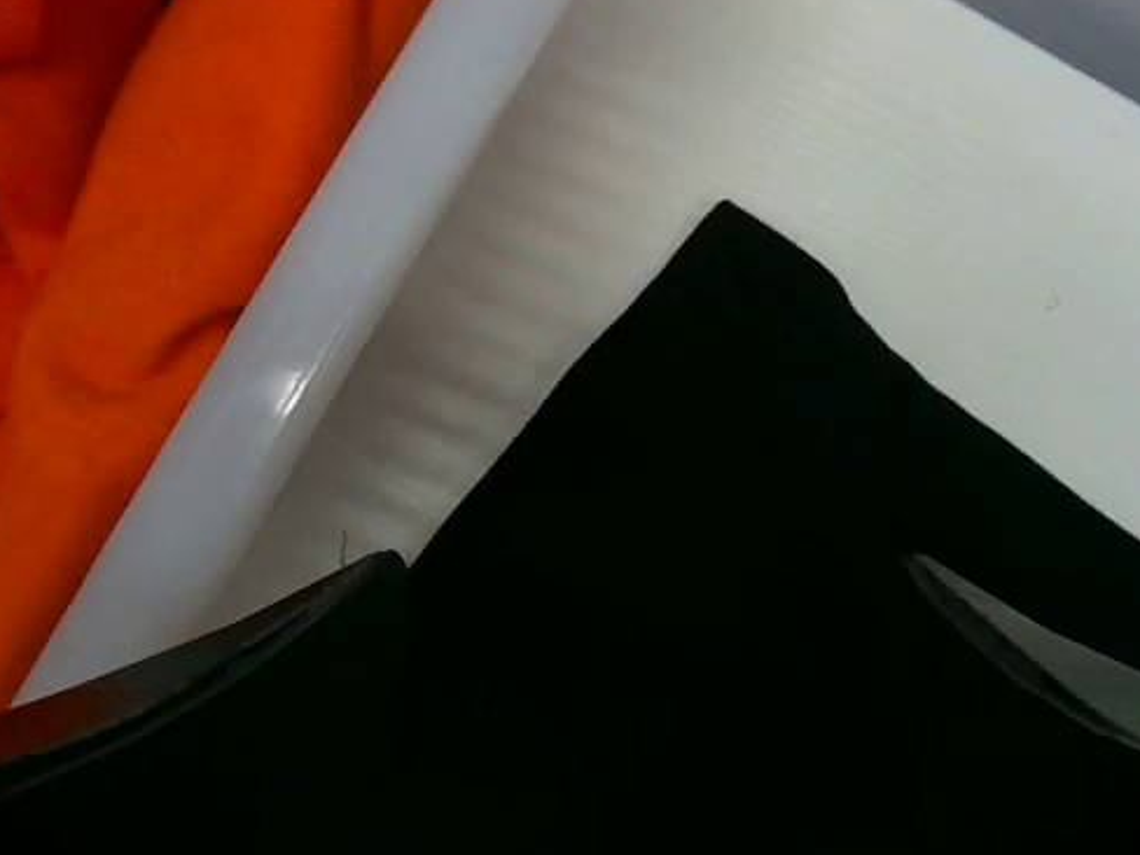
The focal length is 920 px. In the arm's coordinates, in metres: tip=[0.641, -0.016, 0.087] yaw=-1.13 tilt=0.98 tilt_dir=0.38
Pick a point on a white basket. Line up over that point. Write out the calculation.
White basket: at (311, 339)
Where the gripper would land: (636, 564)
Offset right in the picture ≈ -0.050 m
Offset up in the picture ≈ 0.034 m
Picture right, in the arm's axes = (cos(yaw), sin(yaw)) = (cos(-1.13), sin(-1.13)) = (0.427, -0.904)
Picture up, in the arm's axes = (-sin(yaw), cos(yaw)) = (0.904, 0.427)
Move = offset right * picture right + offset up * picture up = -0.050 * (0.427, -0.904) + 0.034 * (0.904, 0.427) = (0.009, 0.060) m
Target = tip + move = (0.641, -0.016) + (0.009, 0.060) = (0.650, 0.044) m
Length of the move = sqrt(0.009^2 + 0.060^2) = 0.061 m
Lined up already (within 0.02 m)? 0.061 >= 0.02, so no
